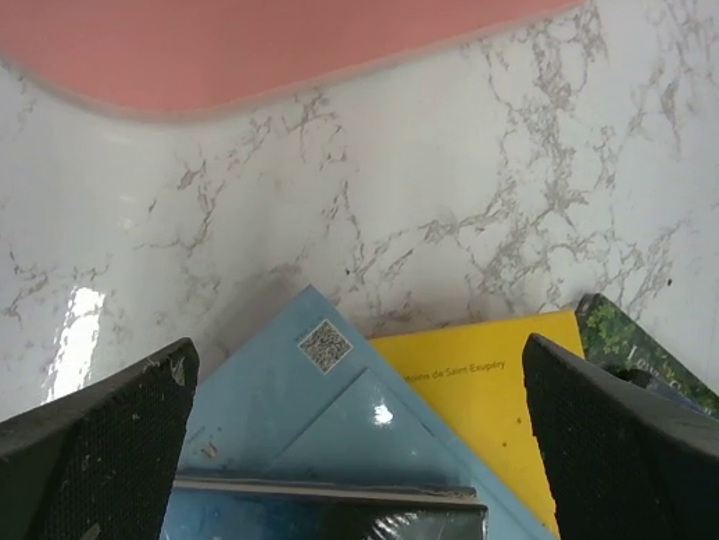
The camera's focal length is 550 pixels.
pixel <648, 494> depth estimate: 8.1 cm
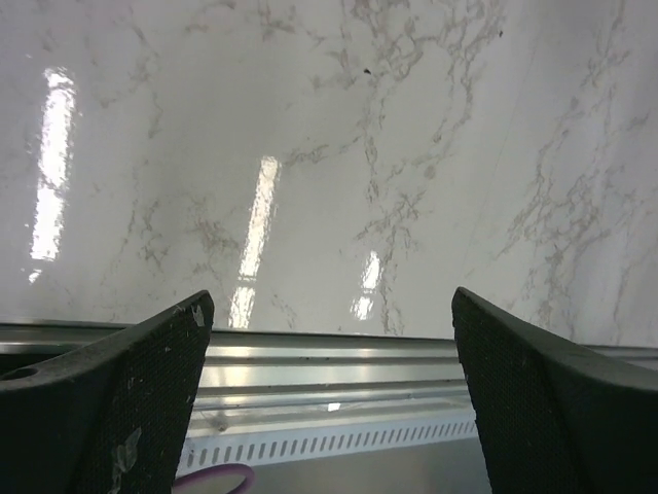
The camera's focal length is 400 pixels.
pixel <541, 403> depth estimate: 8.5 cm
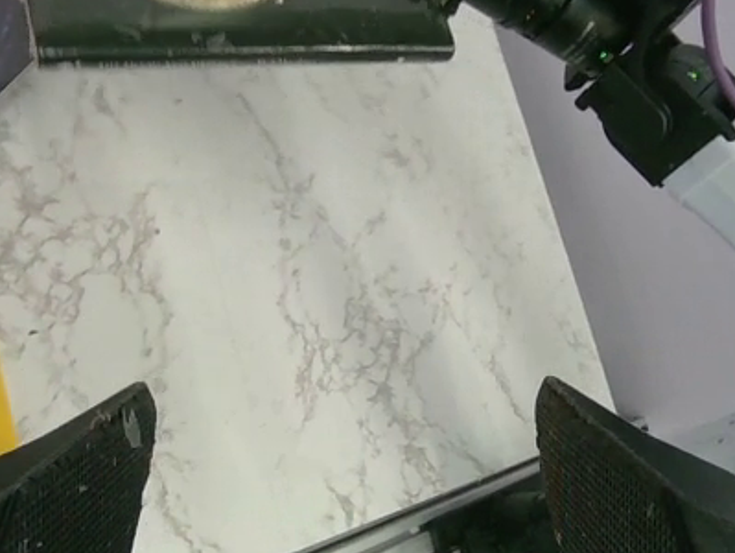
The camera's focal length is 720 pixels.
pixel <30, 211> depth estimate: 57.9 cm
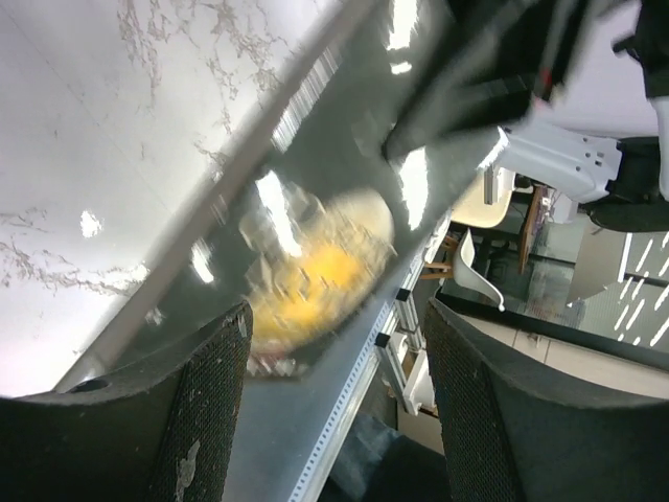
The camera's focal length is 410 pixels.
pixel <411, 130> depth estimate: 18.7 cm
